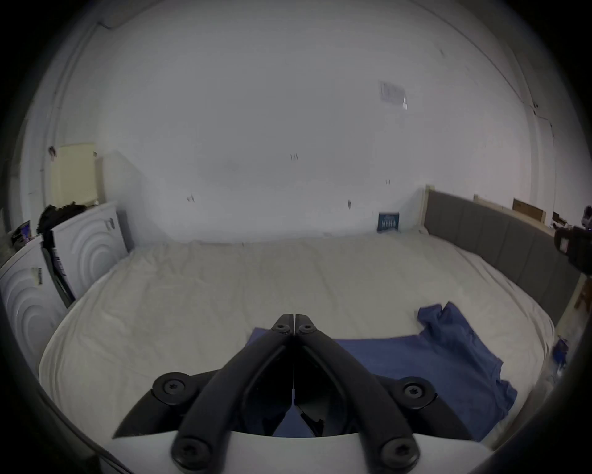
<question>Estimate depth: pixel x=184, y=123. In millimetres, please.</question>
<answer>779</answer>
<question>the camera and pixel x=404, y=201 less than 580 millimetres apart? Answer yes or no.</question>
<answer>no</answer>
<question>i need the depth for pixel x=185, y=283
In millimetres, please.</question>
<answer>561</answer>
<question>Determine whether pixel x=278, y=304 or pixel x=202, y=369 is closer to the camera.</question>
<answer>pixel x=202, y=369</answer>
<question>How far into the scene is pixel x=400, y=296, counting from the camera (millimetres)?</question>
<answer>484</answer>
